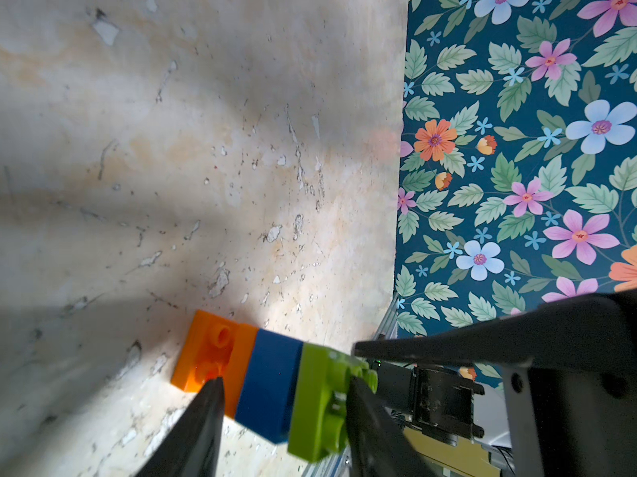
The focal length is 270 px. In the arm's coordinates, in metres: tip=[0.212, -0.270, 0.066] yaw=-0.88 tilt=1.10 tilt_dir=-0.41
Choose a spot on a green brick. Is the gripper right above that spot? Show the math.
Green brick: pixel (318, 438)
Going straight down, the gripper lands at: (287, 390)
Error right in the picture ~ -0.004 m
Error up in the picture ~ -0.008 m
Picture right, in the arm's axes = (cos(yaw), sin(yaw)) = (cos(-0.88), sin(-0.88)) = (0.637, -0.771)
Picture up, in the arm's axes = (-sin(yaw), cos(yaw)) = (0.771, 0.637)
Move = error right * picture right + error up * picture up = -0.004 * (0.637, -0.771) + (-0.008) * (0.771, 0.637) = (-0.009, -0.002) m
New position = tip + move = (0.212, -0.270) + (-0.009, -0.002) = (0.203, -0.272) m
Length of the move = sqrt((-0.009)**2 + (-0.002)**2) = 0.009 m
Lined up (within 0.02 m)? 0.009 < 0.02, so yes
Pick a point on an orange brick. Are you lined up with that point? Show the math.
Orange brick: pixel (217, 350)
Going straight down, the gripper lands at: (287, 390)
Error right in the picture ~ 0.002 m
Error up in the picture ~ 0.004 m
Picture right, in the arm's axes = (cos(yaw), sin(yaw)) = (cos(-0.88), sin(-0.88)) = (0.637, -0.771)
Picture up, in the arm's axes = (-sin(yaw), cos(yaw)) = (0.771, 0.637)
Move = error right * picture right + error up * picture up = 0.002 * (0.637, -0.771) + 0.004 * (0.771, 0.637) = (0.004, 0.001) m
New position = tip + move = (0.212, -0.270) + (0.004, 0.001) = (0.216, -0.269) m
Length of the move = sqrt(0.004**2 + 0.001**2) = 0.004 m
Lined up (within 0.02 m)? 0.004 < 0.02, so yes
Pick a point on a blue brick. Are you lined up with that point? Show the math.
Blue brick: pixel (265, 406)
Going straight down, the gripper lands at: (287, 390)
Error right in the picture ~ -0.006 m
Error up in the picture ~ -0.004 m
Picture right, in the arm's axes = (cos(yaw), sin(yaw)) = (cos(-0.88), sin(-0.88)) = (0.637, -0.771)
Picture up, in the arm's axes = (-sin(yaw), cos(yaw)) = (0.771, 0.637)
Move = error right * picture right + error up * picture up = -0.006 * (0.637, -0.771) + (-0.004) * (0.771, 0.637) = (-0.007, 0.002) m
New position = tip + move = (0.212, -0.270) + (-0.007, 0.002) = (0.205, -0.268) m
Length of the move = sqrt((-0.007)**2 + 0.002**2) = 0.007 m
Lined up (within 0.02 m)? 0.007 < 0.02, so yes
